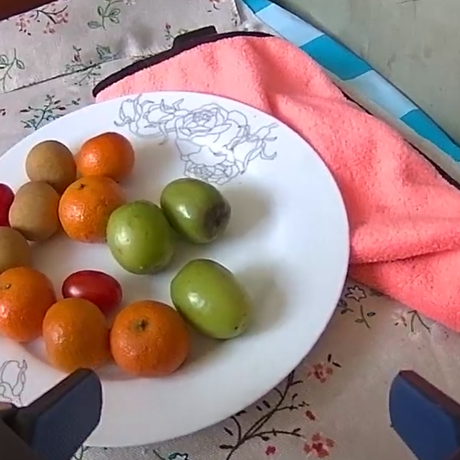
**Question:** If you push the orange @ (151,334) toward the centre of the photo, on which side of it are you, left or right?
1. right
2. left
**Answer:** 2. left

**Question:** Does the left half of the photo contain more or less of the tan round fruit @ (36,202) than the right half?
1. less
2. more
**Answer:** 2. more

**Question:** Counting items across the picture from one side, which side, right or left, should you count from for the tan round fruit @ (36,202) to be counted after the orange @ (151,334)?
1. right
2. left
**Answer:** 1. right

